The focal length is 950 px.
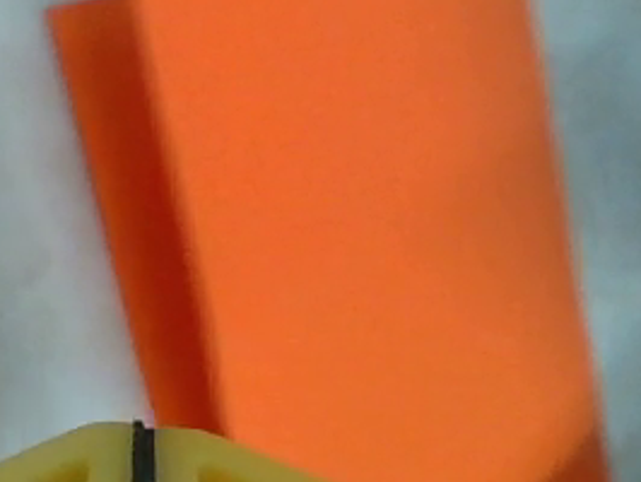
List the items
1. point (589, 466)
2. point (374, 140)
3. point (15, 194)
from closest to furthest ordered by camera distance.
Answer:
point (15, 194), point (374, 140), point (589, 466)

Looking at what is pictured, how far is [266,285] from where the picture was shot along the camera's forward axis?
0.120 metres

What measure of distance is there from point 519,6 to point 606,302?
0.070 m

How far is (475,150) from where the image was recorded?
6.11 inches

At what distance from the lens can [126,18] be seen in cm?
10.5

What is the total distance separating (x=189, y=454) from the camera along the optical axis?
85 mm

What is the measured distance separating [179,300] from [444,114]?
55 millimetres

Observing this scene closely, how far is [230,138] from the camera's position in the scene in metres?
0.114

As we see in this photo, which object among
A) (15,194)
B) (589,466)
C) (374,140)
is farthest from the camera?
(589,466)

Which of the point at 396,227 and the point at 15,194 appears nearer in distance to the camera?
the point at 15,194

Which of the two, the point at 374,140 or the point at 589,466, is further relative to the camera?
the point at 589,466

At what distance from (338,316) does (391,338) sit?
0.013 metres

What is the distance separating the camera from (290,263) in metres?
0.123

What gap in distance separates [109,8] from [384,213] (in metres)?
0.051

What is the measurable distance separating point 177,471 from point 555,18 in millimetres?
140

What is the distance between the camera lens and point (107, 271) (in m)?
0.115

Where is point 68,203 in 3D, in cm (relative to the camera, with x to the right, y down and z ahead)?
(-3.0, -0.4, 11.0)

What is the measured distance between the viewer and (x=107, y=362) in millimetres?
115

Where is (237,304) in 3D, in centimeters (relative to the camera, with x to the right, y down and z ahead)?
(-1.0, 0.8, 11.6)

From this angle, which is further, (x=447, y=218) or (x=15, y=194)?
(x=447, y=218)

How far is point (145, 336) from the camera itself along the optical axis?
4.66 inches

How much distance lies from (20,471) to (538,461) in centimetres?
11.5

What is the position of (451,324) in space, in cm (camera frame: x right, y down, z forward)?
(1.9, 1.2, 15.2)
